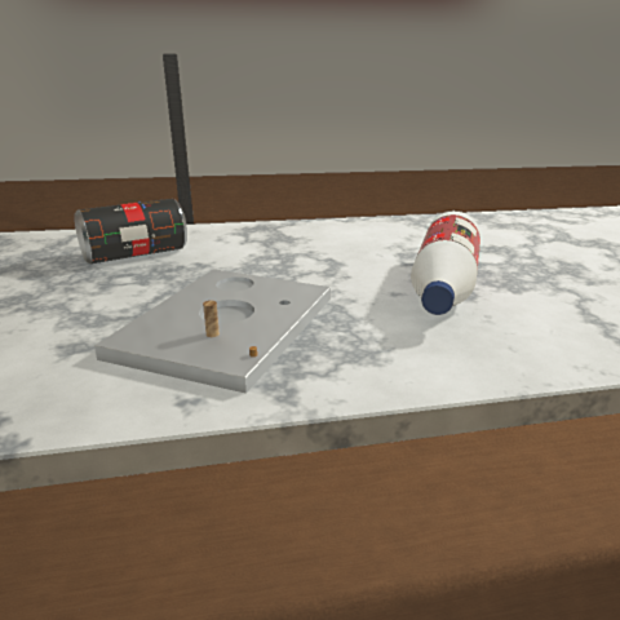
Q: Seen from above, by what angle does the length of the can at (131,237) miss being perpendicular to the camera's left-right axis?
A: 60°
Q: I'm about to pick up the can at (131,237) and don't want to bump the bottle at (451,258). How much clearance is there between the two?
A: 297 mm
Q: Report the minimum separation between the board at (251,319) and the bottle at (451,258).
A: 85 mm
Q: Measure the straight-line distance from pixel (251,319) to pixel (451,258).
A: 204 mm
